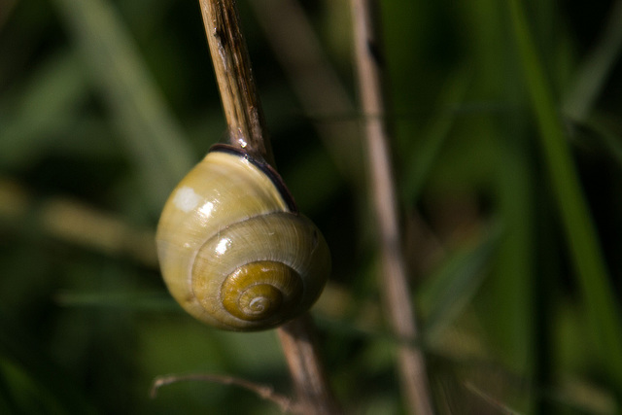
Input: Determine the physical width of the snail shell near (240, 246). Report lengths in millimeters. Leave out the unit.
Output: 20
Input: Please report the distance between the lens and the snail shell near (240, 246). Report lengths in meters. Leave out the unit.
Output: 0.105
